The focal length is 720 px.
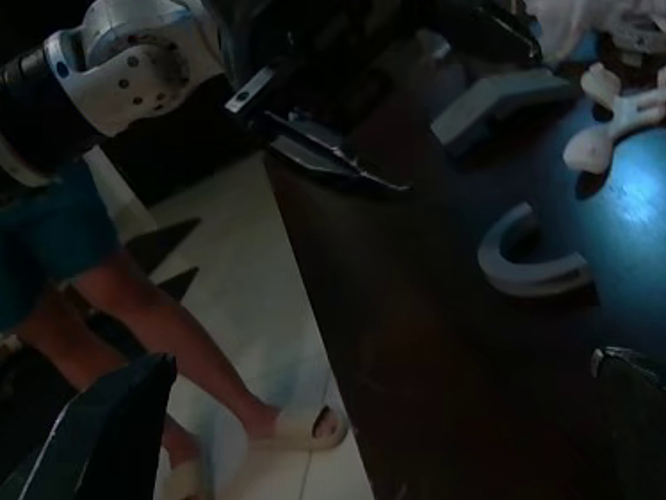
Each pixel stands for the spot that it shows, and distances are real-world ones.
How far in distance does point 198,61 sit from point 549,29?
0.777ft

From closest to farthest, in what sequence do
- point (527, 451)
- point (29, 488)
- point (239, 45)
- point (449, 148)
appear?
point (29, 488)
point (527, 451)
point (239, 45)
point (449, 148)

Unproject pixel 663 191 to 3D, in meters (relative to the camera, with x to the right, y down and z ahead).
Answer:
(0.141, -0.025, 0.308)

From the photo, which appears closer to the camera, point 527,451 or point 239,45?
point 527,451

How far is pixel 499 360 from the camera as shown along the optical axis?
26.2 centimetres

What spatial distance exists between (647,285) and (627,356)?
0.172 metres

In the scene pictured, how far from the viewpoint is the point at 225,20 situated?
29.8 cm

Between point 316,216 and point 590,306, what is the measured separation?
0.265 meters

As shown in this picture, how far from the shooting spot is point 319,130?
29.8cm

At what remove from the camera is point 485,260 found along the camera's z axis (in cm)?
31.9

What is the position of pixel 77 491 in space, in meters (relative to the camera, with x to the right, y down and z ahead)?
(-0.026, 0.025, 0.073)

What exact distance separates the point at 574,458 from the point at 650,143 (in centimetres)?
20.2

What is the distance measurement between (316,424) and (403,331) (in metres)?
1.263

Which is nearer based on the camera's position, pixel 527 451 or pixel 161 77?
pixel 527 451

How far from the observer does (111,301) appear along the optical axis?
4.664 ft

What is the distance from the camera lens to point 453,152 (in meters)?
0.454

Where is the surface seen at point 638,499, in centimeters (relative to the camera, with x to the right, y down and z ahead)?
(4.0, 3.3, 9.5)

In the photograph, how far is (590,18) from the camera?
457 millimetres

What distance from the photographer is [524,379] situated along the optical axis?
24.7cm

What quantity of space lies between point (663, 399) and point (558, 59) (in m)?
0.424

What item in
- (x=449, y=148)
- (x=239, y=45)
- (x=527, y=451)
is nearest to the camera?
(x=527, y=451)

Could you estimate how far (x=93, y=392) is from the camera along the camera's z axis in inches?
3.57

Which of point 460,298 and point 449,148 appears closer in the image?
point 460,298
